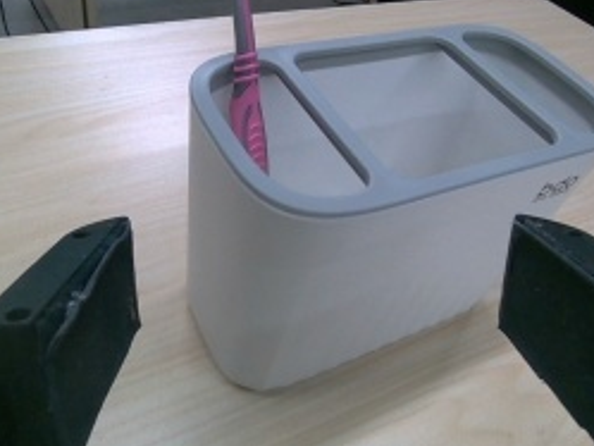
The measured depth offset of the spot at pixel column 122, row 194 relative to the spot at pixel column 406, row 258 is 10.0 centimetres.
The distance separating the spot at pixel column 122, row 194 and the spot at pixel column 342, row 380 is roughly 14.6 centimetres.
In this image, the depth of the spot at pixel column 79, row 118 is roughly 30.4 centimetres.
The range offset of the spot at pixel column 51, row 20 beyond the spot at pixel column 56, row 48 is 102.2 centimetres.
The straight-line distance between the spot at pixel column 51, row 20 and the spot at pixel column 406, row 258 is 150.7 centimetres.
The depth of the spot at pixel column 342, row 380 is 22.3 centimetres.
